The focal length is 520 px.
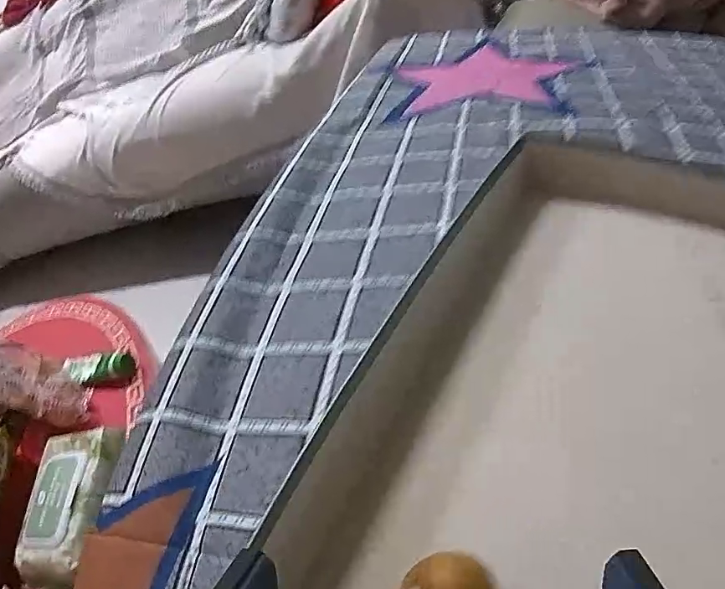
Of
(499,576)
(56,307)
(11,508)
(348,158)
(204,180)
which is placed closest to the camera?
(499,576)

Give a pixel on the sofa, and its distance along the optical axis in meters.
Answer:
(141,81), 1.391 meters

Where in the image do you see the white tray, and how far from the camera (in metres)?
(686, 366), 0.174 metres

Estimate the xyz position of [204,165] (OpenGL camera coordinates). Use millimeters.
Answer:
(-375, 317, -1169)

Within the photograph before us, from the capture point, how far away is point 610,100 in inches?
14.54

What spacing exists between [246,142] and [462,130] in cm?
83.1

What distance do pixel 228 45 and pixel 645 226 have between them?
53.54 inches

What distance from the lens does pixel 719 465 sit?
14.1 cm

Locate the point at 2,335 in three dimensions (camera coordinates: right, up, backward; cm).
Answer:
(-66.5, -2.8, -78.5)

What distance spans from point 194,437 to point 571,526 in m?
0.16

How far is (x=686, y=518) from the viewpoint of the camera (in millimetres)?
132

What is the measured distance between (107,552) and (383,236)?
0.688ft

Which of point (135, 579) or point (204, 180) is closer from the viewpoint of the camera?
point (135, 579)

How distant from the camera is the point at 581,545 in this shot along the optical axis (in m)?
0.14

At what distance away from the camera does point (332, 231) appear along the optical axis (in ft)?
1.00

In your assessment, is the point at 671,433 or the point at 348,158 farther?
the point at 348,158

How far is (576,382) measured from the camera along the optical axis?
183 mm

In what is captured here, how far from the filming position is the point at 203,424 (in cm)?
21.8

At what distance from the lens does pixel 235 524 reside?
18.0 centimetres
